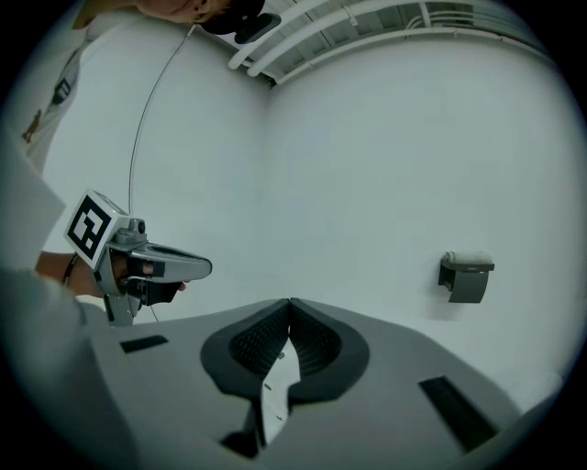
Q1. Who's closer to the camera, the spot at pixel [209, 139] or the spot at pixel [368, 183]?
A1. The spot at pixel [368, 183].

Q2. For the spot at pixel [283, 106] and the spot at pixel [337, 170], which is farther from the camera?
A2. The spot at pixel [283, 106].

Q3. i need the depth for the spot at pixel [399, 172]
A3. ~45.6 centimetres.

